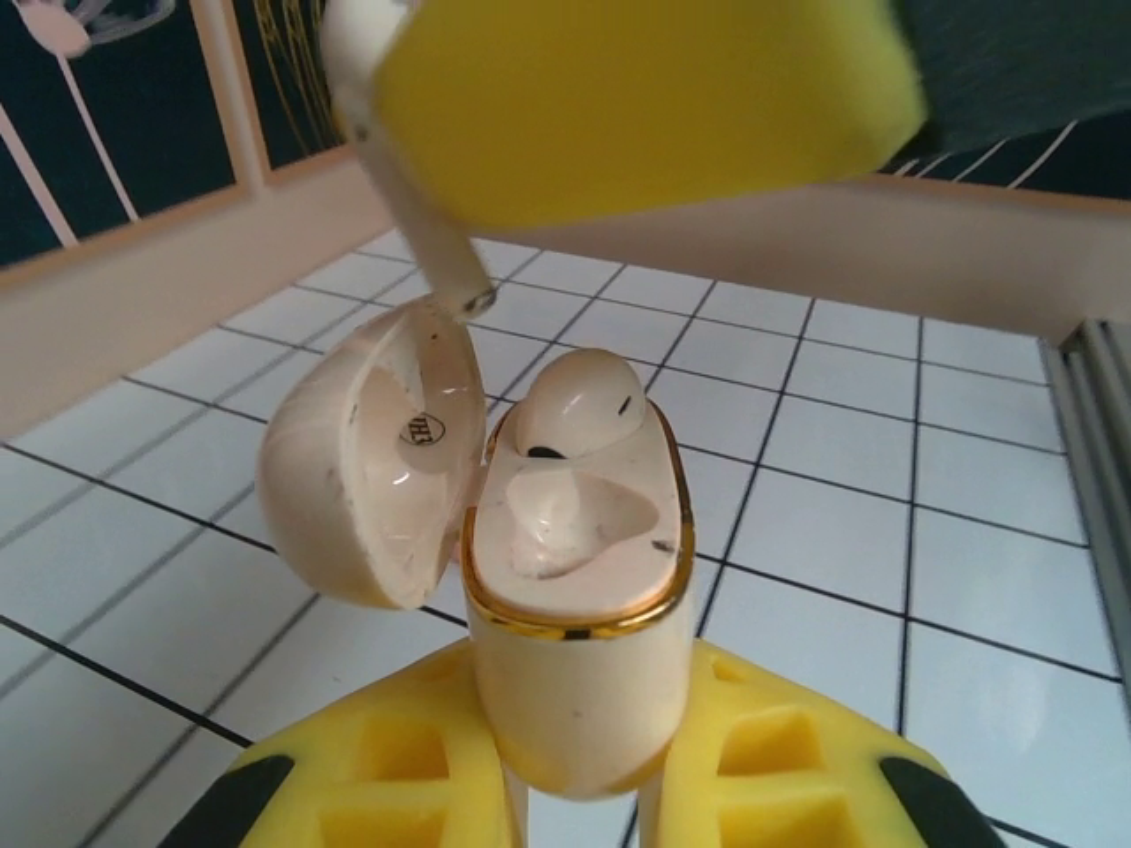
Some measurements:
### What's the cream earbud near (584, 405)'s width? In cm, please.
1.6 cm or so.

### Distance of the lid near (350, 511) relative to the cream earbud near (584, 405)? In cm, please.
Best guess: 2.9 cm.

